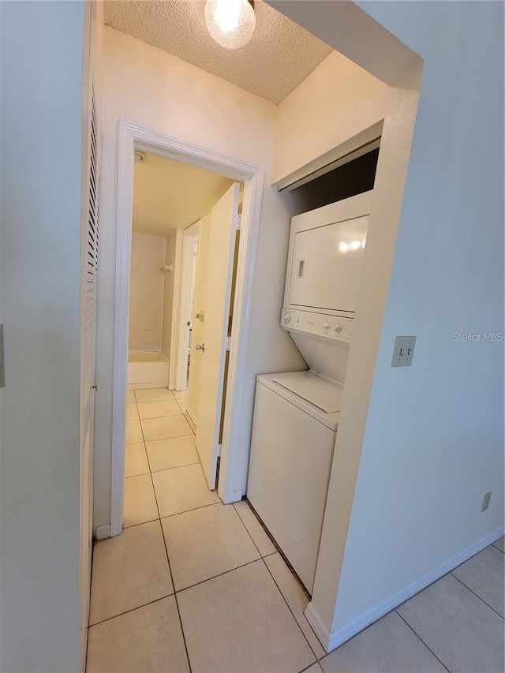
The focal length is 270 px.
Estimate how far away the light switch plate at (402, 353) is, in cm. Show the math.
Endpoints: (406, 336), (401, 367)
Real size: about 11.4 cm
Size in the image = sqrt((406 - 401)^2 + (367 - 336)^2) = 31 px
Distance from the camera = focal length * real size / size in the image = 270 * 11.4 / 31 = 99.3 cm
